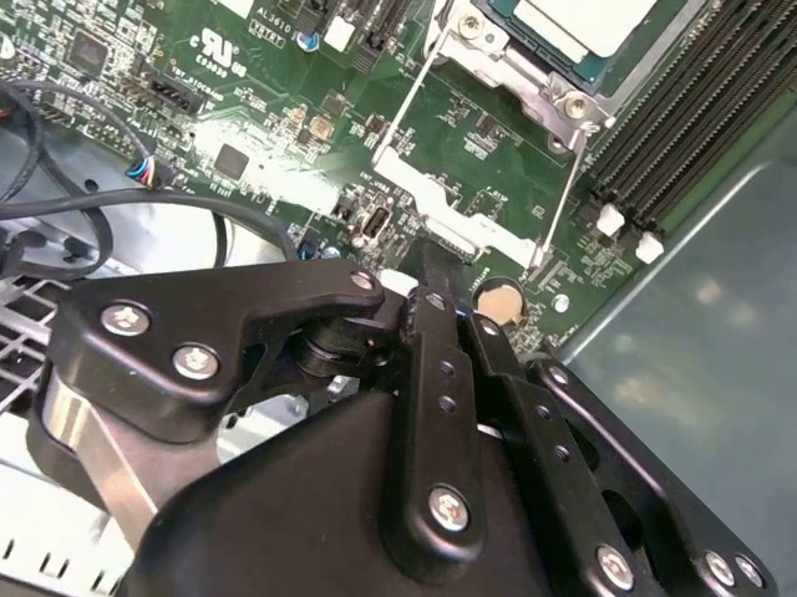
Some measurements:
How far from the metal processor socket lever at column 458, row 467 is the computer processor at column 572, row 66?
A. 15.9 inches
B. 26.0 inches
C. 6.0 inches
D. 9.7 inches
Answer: C. 6.0 inches
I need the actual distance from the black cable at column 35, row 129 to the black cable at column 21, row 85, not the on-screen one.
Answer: 0.6 inches.
